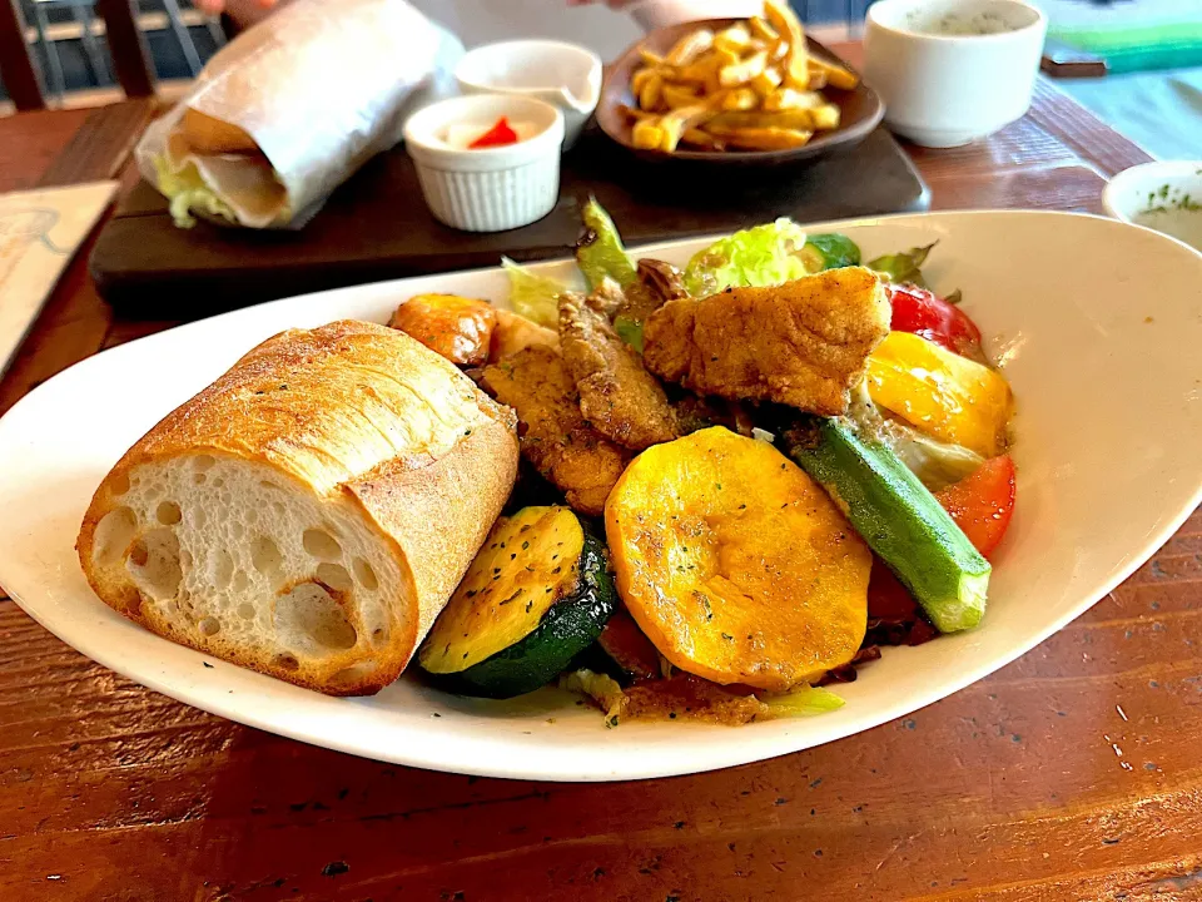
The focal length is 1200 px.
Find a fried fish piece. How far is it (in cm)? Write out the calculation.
Location: (774, 340)
Opposite edges: (644, 355), (887, 327)
Size in the image = sqrt((887 - 644)^2 + (355 - 327)^2) = 245 px
Physical size ≈ 6.2 cm
Depth = focal length * physical size / size in the image = 1200 * 6.2 / 245 = 30.4 cm
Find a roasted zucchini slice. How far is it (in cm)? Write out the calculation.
Location: (521, 606)
Opposite edges: (451, 689), (586, 534)
Size in the image = sqrt((586 - 451)^2 + (689 - 534)^2) = 206 px
Physical size ≈ 4.6 cm
Depth = focal length * physical size / size in the image = 1200 * 4.6 / 206 = 26.8 cm
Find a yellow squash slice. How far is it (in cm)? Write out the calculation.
Location: (738, 563)
Opposite edges: (630, 465), (848, 660)
Size in the image = sqrt((848 - 630)^2 + (660 - 465)^2) = 292 px
Physical size ≈ 6.8 cm
Depth = focal length * physical size / size in the image = 1200 * 6.8 / 292 = 27.9 cm
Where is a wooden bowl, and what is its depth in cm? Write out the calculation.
Location: (821, 142)
Opposite edges: (601, 92), (877, 124)
Size in the image = sqrt((877 - 601)^2 + (124 - 92)^2) = 278 px
Physical size ≈ 11.5 cm
Depth = focal length * physical size / size in the image = 1200 * 11.5 / 278 = 49.6 cm
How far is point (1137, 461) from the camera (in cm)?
28.2
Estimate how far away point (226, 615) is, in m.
0.262
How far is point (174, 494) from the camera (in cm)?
26.1
